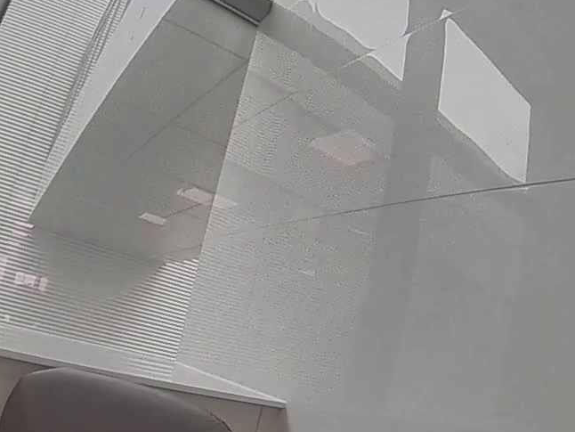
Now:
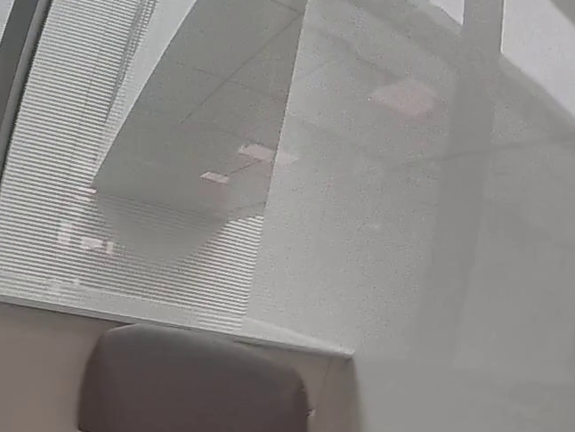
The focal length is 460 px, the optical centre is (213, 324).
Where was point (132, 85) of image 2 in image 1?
[72, 121]
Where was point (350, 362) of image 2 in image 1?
[282, 412]
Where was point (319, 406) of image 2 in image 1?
out of view
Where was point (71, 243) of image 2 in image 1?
[5, 279]
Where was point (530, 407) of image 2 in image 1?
out of view
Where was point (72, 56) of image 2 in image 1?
[14, 87]
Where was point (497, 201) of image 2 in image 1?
[432, 252]
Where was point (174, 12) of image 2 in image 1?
[121, 52]
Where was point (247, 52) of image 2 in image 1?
[190, 97]
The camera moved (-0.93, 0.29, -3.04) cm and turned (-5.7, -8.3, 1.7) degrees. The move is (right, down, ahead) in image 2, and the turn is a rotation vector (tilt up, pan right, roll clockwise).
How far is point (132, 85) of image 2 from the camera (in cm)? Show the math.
Same point in image 1: (72, 121)
Lens distortion: too large to triangulate
Depth by eye ≈ 119.3 cm
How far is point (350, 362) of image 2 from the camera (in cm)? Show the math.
Same point in image 1: (282, 412)
Lens distortion: small
Corrected for the turn = (282, 412) rotated by (5.7, 8.3, -1.7) degrees = (353, 364)
Disparity in x = 353 - 350 = 3 px, too small to triangulate
Depth by eye ≈ 93.5 cm
